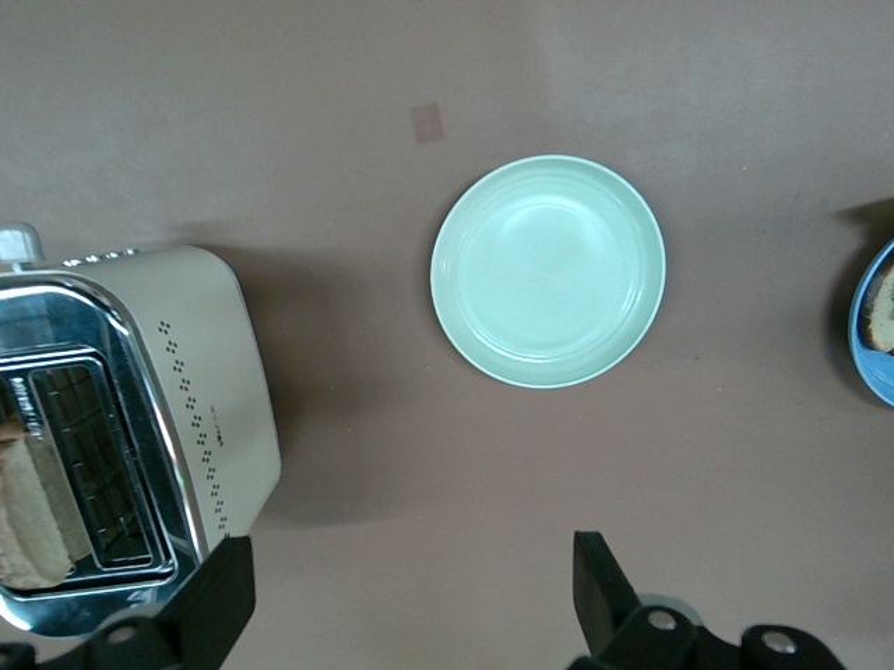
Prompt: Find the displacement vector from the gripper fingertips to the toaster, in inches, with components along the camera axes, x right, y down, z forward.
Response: (-7.0, -1.8, 5.9)

